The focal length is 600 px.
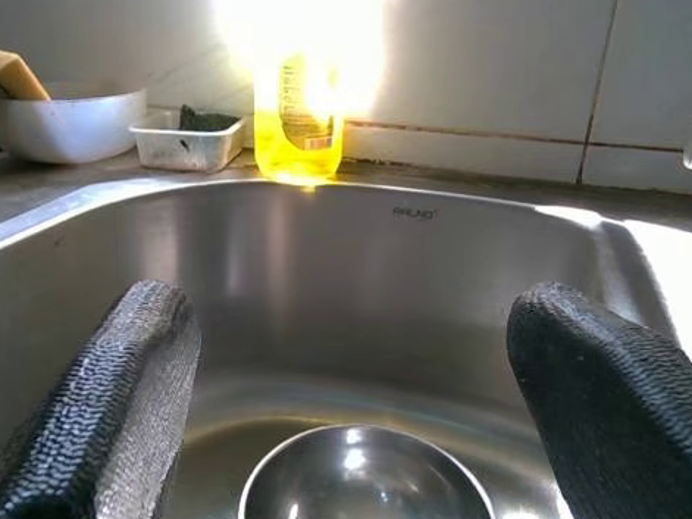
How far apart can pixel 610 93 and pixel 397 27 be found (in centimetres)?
16.9

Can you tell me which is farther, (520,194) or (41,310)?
(520,194)

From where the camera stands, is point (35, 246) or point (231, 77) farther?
point (231, 77)

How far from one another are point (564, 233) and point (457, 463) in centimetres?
17.6

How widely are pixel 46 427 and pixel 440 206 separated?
0.42 meters

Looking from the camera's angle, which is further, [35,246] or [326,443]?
[326,443]

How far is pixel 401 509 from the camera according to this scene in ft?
1.29

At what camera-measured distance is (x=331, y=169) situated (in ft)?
1.60

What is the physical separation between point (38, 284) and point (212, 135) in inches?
7.02

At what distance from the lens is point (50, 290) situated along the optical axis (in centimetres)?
36.6

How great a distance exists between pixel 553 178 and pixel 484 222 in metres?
0.08

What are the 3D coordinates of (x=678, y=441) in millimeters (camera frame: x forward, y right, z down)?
(65, 34, 19)

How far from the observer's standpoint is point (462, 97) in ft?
1.60

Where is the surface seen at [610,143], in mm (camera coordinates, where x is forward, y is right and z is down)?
(471, 201, -89)

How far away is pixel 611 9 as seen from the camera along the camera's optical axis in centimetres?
43.6

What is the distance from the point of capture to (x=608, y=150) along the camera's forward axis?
472mm

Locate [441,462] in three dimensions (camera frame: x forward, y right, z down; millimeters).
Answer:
(414, 64, 137)

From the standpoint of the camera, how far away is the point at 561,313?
9.1 cm

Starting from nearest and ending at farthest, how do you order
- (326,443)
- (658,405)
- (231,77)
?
1. (658,405)
2. (326,443)
3. (231,77)

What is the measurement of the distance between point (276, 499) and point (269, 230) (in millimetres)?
203

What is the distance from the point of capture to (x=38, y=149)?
0.47 meters

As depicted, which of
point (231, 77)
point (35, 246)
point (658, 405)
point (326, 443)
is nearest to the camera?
point (658, 405)

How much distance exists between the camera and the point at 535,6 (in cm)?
44.8
